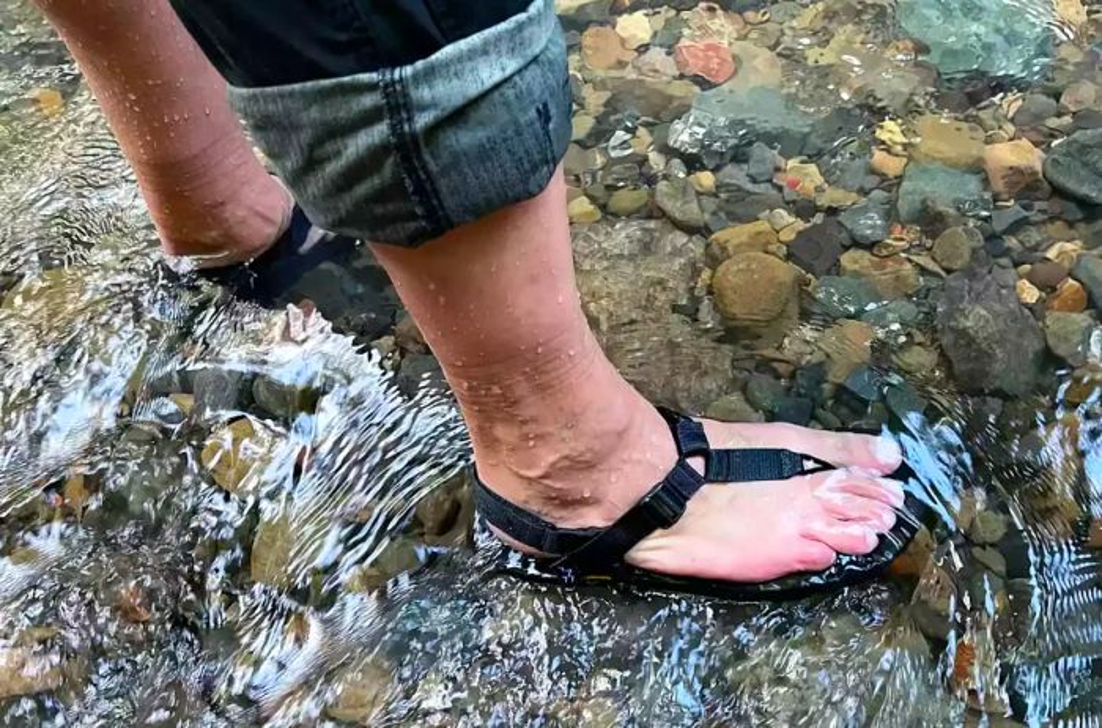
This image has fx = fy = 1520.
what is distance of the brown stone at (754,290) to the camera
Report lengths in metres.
Roughly 0.996 metres.
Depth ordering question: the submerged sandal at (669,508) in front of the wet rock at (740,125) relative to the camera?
yes
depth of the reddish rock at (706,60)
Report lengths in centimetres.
118.6 centimetres or so.
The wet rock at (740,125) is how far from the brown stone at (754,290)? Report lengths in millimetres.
I get 182 millimetres.
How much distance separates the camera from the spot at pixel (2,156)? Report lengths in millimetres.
Approximately 1199 millimetres.
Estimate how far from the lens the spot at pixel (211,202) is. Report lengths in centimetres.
Its depth is about 99.6 centimetres.
